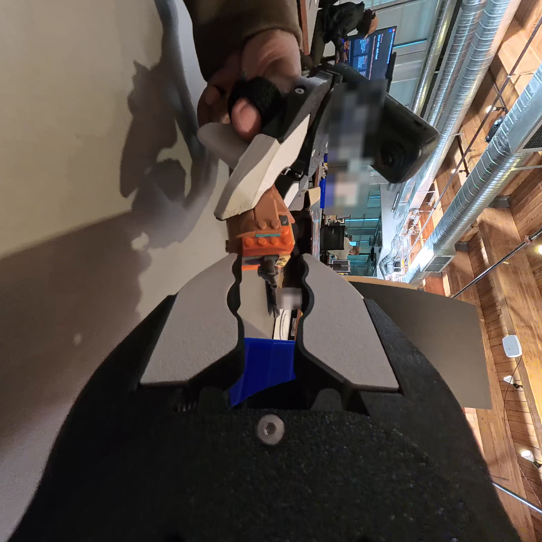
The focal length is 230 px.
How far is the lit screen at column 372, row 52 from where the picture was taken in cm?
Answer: 469.6cm
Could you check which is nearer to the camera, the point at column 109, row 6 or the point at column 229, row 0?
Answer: The point at column 109, row 6
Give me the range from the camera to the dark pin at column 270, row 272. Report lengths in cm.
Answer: 14.7cm
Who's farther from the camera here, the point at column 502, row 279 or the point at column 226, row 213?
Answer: The point at column 502, row 279
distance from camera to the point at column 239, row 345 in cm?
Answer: 7.3cm
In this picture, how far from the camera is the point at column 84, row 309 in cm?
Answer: 13.2cm
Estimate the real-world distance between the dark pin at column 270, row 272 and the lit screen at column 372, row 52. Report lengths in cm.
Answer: 673.8cm
